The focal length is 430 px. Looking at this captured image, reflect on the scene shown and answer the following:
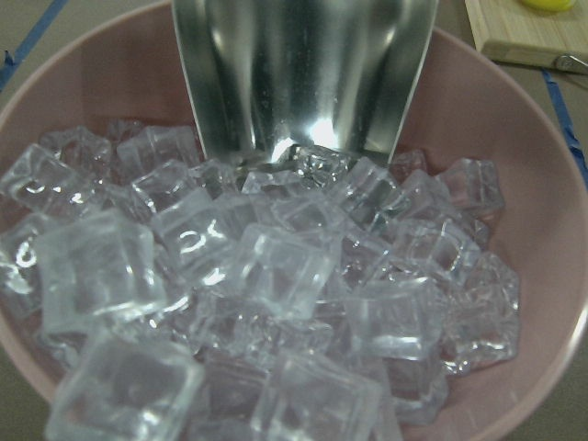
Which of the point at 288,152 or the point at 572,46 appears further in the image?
the point at 572,46

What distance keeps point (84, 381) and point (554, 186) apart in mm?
179

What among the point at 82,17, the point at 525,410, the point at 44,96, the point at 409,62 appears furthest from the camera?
the point at 82,17

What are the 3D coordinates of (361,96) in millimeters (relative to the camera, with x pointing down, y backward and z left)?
(-58, -194, -30)

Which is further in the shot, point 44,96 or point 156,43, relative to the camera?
point 156,43

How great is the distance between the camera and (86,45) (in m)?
0.169

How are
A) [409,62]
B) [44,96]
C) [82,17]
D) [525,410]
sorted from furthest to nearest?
1. [82,17]
2. [409,62]
3. [44,96]
4. [525,410]

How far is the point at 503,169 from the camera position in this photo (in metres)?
0.195

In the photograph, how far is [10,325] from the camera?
110mm

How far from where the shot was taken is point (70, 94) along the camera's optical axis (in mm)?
168

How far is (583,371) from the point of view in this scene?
21.7cm

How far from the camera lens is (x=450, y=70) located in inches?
7.78

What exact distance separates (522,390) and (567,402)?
4.68 inches

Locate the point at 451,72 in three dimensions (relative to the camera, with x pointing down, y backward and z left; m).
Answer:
(-0.070, -0.198, -0.073)

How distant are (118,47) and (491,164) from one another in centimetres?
17.3

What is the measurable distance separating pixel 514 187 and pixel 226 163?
13.0 centimetres

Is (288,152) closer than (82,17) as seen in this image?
Yes

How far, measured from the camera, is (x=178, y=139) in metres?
0.191

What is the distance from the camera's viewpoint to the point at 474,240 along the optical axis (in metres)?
0.192

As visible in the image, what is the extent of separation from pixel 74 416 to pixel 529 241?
172mm

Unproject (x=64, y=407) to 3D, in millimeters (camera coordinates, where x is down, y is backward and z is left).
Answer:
(41, -94, 50)

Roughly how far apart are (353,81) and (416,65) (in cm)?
2.8

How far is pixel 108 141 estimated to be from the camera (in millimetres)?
182
